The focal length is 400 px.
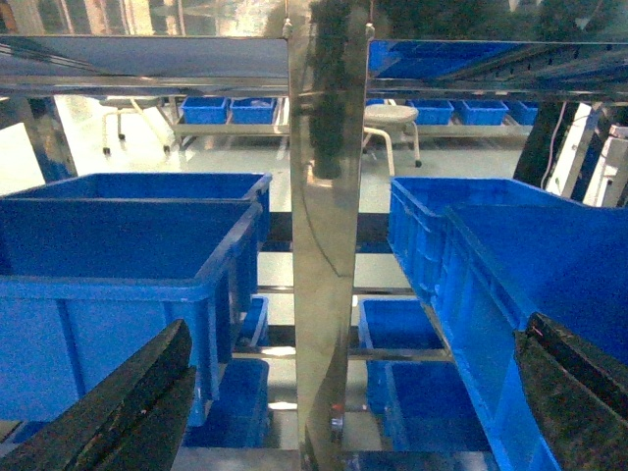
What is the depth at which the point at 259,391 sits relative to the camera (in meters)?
0.900

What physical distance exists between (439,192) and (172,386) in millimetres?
1016

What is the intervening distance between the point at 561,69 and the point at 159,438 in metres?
0.434

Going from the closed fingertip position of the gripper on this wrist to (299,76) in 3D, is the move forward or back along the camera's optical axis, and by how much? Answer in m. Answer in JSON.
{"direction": "forward", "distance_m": 0.085}

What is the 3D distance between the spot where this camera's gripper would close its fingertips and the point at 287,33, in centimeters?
14.2

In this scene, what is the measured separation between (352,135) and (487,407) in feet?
1.159

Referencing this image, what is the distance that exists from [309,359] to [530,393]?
19.6 centimetres

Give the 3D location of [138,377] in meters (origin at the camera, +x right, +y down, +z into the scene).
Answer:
(-0.036, 0.026, 0.078)

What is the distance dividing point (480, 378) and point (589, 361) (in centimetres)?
40.3

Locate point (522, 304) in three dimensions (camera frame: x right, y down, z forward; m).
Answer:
(0.174, 0.053, 0.346)

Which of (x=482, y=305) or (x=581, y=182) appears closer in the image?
(x=482, y=305)

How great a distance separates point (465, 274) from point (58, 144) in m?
0.971

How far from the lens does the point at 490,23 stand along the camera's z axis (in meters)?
0.177

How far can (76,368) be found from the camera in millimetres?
381

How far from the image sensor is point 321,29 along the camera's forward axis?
176 mm

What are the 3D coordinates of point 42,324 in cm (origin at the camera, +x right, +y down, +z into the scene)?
(-25.9, 7.4, 36.4)

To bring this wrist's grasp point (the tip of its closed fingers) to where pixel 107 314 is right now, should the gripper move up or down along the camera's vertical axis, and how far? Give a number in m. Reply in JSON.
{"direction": "down", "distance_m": 0.041}

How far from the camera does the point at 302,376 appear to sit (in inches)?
11.36

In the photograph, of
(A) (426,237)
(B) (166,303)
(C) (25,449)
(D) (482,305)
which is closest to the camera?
(C) (25,449)

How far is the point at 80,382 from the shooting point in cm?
39.1

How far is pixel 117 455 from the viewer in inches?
2.87

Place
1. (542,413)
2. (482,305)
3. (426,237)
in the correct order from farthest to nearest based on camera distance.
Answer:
(426,237) → (482,305) → (542,413)

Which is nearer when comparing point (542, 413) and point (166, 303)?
point (542, 413)

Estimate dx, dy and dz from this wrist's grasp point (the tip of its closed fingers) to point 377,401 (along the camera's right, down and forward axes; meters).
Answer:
(0.131, 0.384, 0.922)

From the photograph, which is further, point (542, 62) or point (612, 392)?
point (542, 62)

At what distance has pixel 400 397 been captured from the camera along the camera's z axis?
3.015ft

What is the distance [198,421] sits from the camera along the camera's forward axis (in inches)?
17.05
